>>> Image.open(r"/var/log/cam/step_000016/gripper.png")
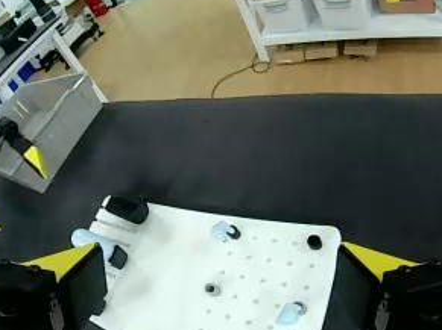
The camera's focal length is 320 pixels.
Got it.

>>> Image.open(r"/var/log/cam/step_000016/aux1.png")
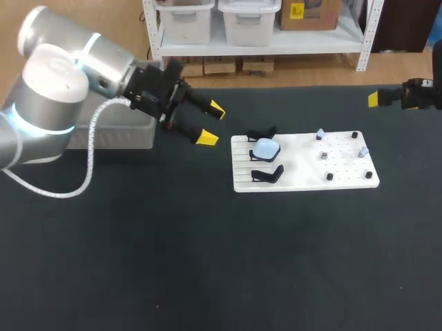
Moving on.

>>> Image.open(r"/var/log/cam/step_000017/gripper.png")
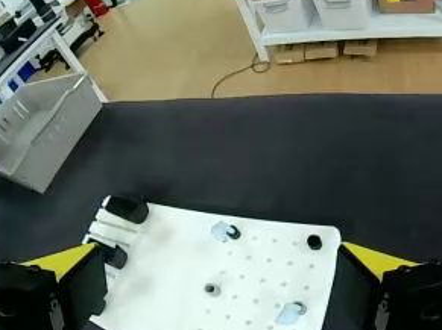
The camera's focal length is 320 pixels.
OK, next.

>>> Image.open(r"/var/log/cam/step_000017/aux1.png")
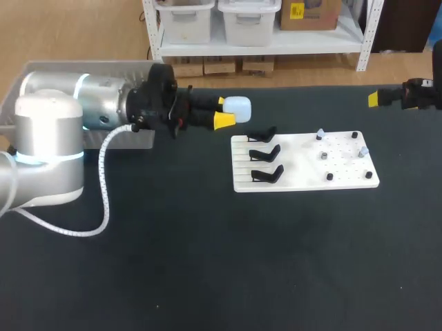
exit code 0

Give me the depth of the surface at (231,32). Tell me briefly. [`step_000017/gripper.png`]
It's roughly 86.9 inches from the lens.
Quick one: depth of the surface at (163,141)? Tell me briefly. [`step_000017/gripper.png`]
It's roughly 17.9 inches from the lens.
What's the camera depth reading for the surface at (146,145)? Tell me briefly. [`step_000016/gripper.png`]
Estimated at 18.3 inches.
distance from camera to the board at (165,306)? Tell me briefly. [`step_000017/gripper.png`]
I'd estimate 11.3 inches.
